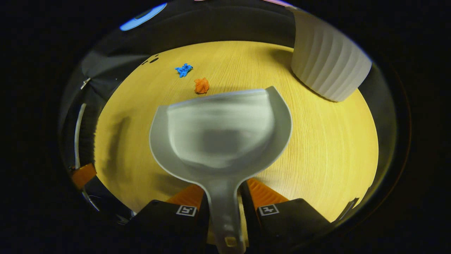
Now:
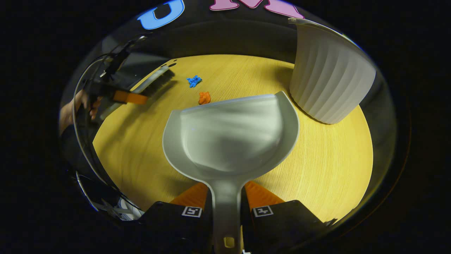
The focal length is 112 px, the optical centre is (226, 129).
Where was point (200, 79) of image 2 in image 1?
[190, 67]
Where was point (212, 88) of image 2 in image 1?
[207, 73]
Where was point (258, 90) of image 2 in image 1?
[260, 72]
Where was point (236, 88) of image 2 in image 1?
[236, 71]
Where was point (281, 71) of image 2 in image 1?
[276, 53]
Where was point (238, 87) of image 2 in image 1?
[237, 70]
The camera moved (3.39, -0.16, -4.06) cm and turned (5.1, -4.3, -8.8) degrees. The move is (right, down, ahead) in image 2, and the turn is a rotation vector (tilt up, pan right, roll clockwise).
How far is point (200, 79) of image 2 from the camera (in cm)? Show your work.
Same point in image 1: (190, 67)
Lens distortion: too large to triangulate
Depth by eye ~ 30.3 cm
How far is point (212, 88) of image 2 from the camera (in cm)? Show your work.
Same point in image 1: (207, 73)
Lens distortion: too large to triangulate
Depth by eye ~ 28.8 cm
